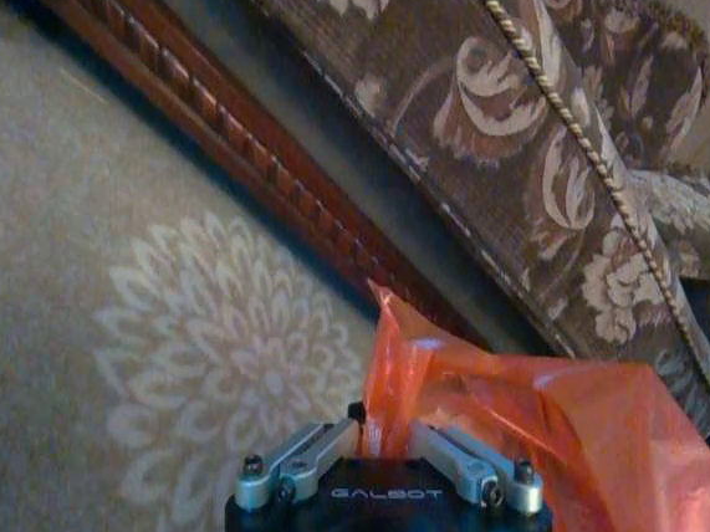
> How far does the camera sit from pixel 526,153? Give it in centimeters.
About 51.1 cm.
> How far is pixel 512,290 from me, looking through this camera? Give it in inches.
About 23.7 in.
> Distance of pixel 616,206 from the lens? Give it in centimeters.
About 57.8 cm.
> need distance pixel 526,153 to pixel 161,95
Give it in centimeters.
About 46.0 cm.
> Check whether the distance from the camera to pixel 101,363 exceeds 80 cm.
No.
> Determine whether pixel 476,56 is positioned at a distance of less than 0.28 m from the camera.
No.
